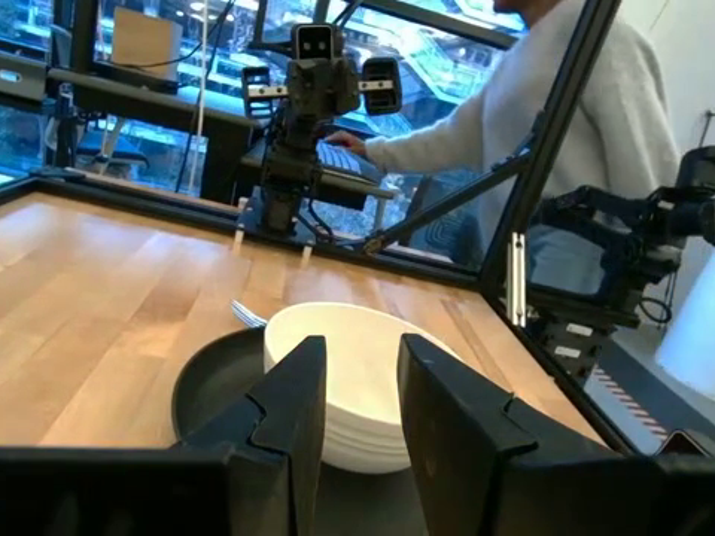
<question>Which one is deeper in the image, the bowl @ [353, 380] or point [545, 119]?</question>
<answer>Point [545, 119] lies farther out.</answer>
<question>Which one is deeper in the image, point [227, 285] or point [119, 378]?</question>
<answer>Point [227, 285] lies farther out.</answer>
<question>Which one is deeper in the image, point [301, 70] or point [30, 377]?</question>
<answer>Point [301, 70] lies farther out.</answer>
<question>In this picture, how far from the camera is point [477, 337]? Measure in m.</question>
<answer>0.639 m from the camera.</answer>
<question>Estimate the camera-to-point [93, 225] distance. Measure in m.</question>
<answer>It's 0.621 m away.</answer>
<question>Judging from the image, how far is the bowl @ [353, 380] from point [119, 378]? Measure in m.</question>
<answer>Around 0.181 m, point to point.</answer>
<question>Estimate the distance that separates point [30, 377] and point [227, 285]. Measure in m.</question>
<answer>It comes to 0.259 m.</answer>
